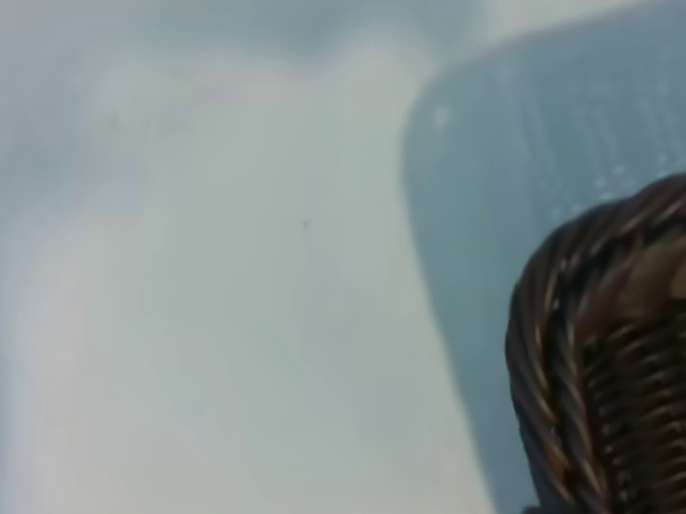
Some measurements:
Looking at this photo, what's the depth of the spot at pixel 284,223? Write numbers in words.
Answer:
twenty-seven centimetres
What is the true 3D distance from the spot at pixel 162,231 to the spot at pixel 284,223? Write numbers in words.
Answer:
four centimetres
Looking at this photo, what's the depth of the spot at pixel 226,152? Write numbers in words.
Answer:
twenty-seven centimetres
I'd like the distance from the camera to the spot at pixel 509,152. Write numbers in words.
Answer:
twenty-eight centimetres
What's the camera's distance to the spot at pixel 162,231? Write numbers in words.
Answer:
twenty-seven centimetres
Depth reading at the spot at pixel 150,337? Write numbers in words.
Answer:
twenty-seven centimetres
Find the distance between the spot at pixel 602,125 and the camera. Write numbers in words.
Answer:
twenty-eight centimetres
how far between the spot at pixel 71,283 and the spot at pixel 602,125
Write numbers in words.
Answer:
seventeen centimetres
